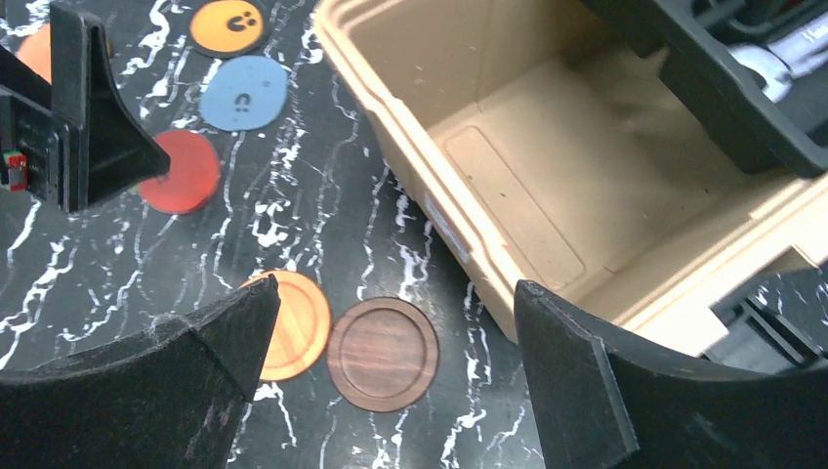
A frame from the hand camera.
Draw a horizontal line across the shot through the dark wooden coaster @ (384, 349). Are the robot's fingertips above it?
Yes.
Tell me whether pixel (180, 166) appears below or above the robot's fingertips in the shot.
Pixel (180, 166) appears above the robot's fingertips in the shot.
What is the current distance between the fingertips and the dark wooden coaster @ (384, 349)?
It measures 7.9in.
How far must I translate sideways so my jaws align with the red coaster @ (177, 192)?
8.1in left, more or less.
